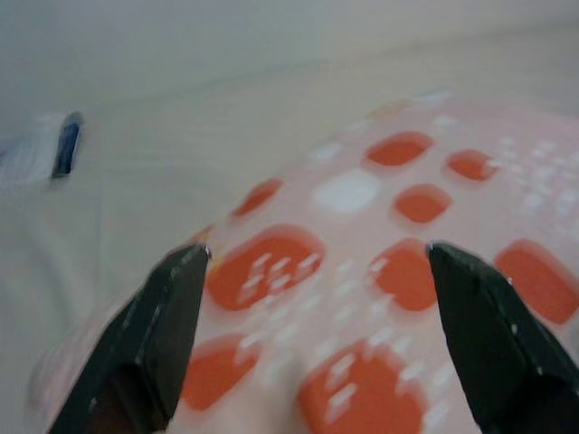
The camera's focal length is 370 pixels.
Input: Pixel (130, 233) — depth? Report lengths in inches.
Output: about 21.3 in
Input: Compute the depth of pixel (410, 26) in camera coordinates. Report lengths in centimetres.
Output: about 82.5 cm
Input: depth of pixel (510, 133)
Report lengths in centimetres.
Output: about 35.7 cm
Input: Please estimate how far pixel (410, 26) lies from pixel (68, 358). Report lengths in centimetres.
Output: about 88.3 cm
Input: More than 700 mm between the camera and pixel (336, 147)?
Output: no
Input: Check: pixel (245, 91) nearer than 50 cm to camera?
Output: no
